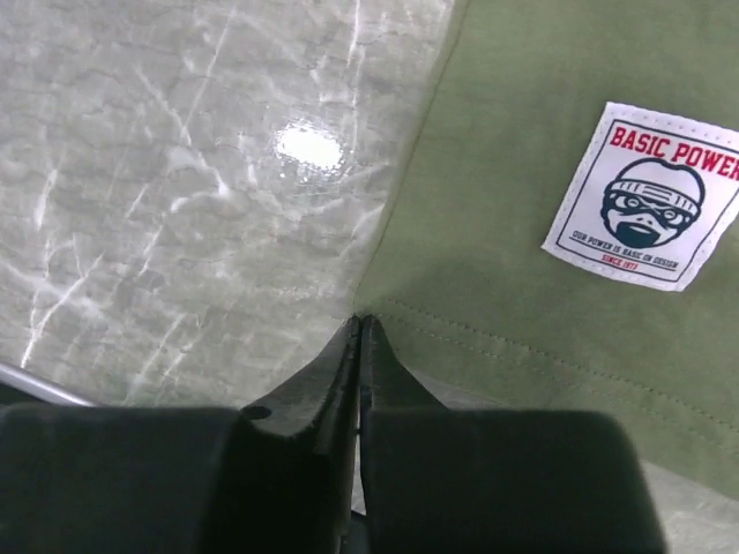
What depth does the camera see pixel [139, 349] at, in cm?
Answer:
approximately 18.3 centimetres
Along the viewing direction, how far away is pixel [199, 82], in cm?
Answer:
approximately 13.3 centimetres
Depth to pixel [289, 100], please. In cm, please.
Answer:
approximately 12.9 centimetres
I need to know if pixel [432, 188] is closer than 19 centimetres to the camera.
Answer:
yes
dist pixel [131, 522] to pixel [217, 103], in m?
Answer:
approximately 0.129 metres
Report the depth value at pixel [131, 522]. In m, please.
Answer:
approximately 0.029 metres
